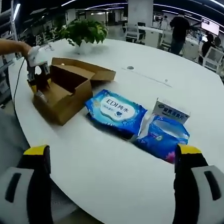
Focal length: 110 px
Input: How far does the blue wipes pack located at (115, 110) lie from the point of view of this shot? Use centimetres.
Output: Around 31.3 cm.
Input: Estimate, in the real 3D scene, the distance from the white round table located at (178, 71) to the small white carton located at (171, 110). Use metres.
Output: Approximately 0.441 m.
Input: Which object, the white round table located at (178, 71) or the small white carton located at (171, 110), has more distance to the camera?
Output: The white round table is farther.
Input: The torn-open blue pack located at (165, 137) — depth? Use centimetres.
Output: About 21.7 cm.
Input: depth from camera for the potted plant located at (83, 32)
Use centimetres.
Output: That's 64.2 cm.
